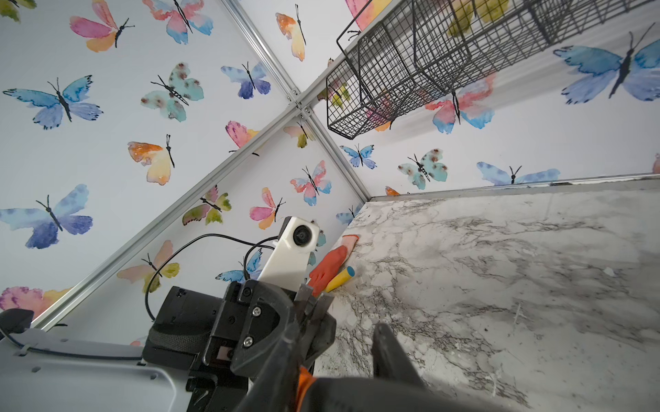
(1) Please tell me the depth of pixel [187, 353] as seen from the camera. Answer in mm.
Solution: Around 213 millimetres.
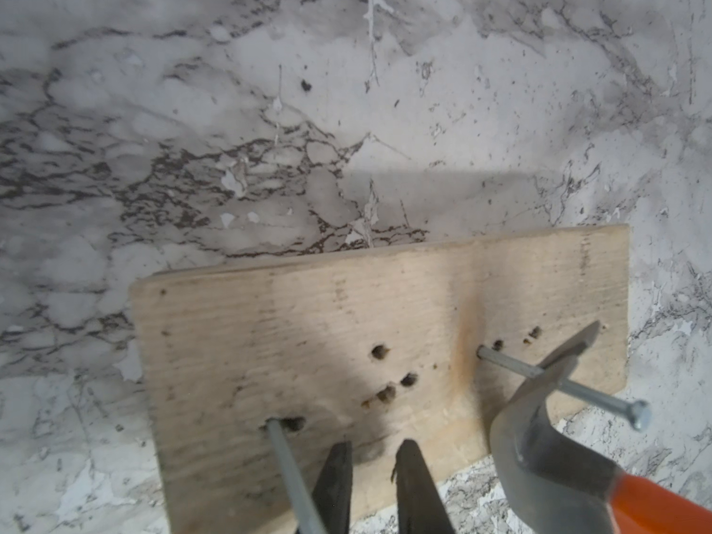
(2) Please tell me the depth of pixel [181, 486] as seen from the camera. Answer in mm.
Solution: Around 75 millimetres.
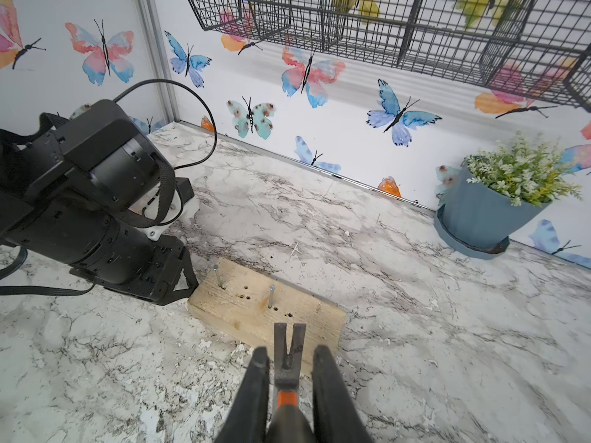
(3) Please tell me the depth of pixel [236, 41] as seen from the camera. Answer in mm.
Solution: Around 567 millimetres.
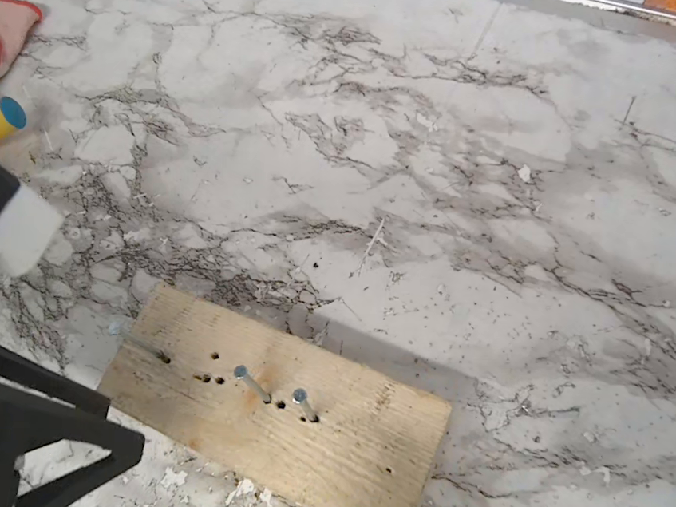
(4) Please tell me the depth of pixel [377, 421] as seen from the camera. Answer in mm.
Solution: Around 283 millimetres.
